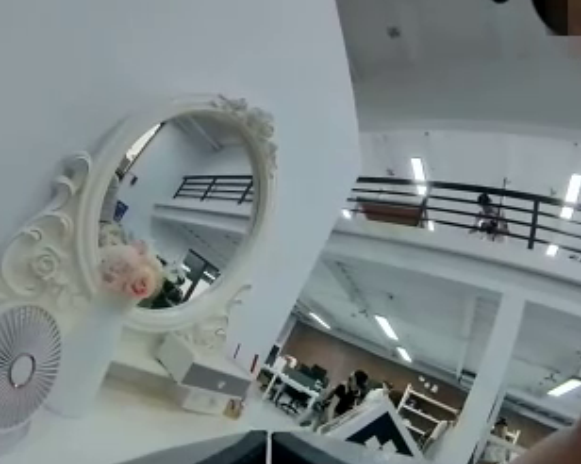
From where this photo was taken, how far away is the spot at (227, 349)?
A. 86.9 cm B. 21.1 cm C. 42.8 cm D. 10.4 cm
A.
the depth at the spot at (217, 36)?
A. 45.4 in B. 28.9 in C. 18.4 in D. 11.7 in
B.
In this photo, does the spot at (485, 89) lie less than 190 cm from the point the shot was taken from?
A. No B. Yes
A.
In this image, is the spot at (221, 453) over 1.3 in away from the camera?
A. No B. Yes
B.
